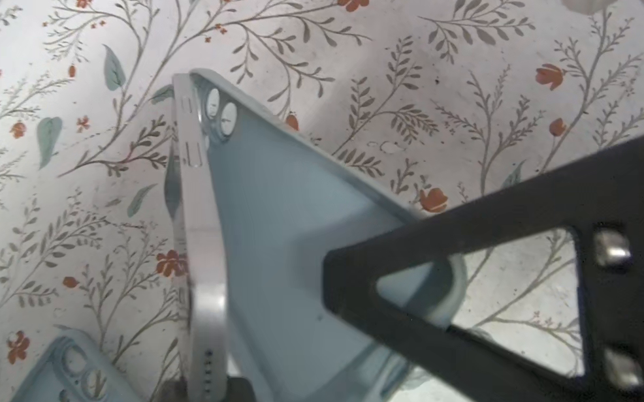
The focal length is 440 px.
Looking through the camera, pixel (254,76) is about 25.5 cm away.
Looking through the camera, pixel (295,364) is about 14.2 cm away.
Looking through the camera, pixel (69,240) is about 24.3 cm away.
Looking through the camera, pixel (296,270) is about 14.2 cm away.
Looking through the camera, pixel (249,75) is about 25.5 cm away.
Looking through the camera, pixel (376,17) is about 25.8 cm away.
